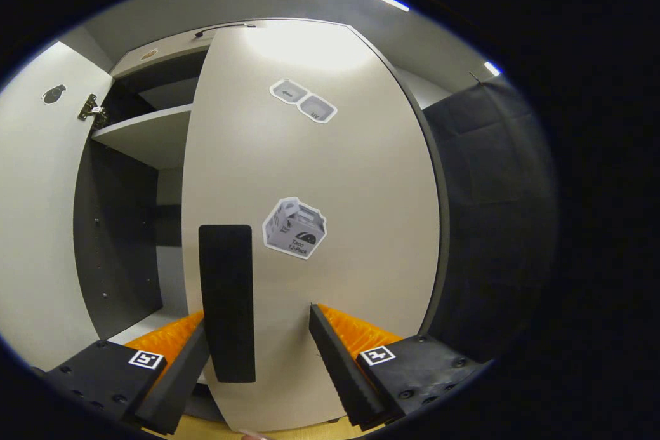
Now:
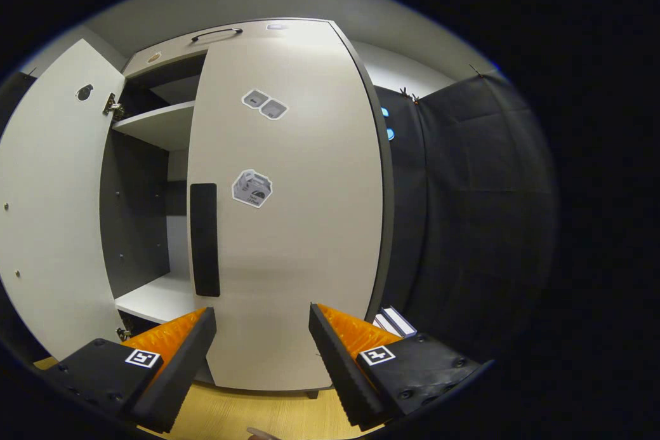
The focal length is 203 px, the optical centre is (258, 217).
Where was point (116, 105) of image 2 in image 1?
[98, 108]
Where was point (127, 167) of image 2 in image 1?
[108, 187]
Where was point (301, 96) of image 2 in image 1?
[341, 100]
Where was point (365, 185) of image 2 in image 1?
[422, 216]
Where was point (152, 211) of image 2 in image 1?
[139, 241]
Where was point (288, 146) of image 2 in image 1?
[336, 165]
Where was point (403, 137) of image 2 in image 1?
hidden
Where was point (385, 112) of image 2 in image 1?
hidden
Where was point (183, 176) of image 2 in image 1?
[176, 199]
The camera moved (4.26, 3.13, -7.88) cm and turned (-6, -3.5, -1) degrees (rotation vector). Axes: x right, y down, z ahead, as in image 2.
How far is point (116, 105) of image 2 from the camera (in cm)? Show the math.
Match in image 1: (98, 108)
Lens distortion: too large to triangulate
Depth by eye ≈ 29.6 cm
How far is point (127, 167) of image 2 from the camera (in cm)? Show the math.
Match in image 1: (108, 187)
Lens distortion: too large to triangulate
Depth by eye ≈ 40.0 cm
